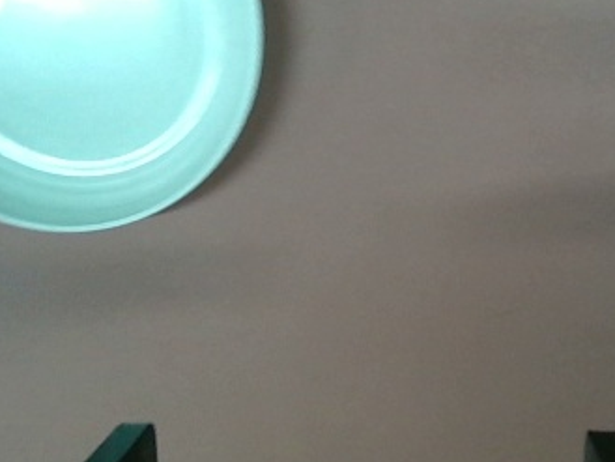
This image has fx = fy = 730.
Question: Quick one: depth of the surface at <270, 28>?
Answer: The distance between the camera and the surface at <270, 28> comes out to 0.361 m.

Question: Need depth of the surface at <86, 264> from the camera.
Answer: Relative to the camera, the surface at <86, 264> sits at a depth of 0.415 m.

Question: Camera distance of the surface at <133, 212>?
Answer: The distance between the camera and the surface at <133, 212> comes out to 0.375 m.

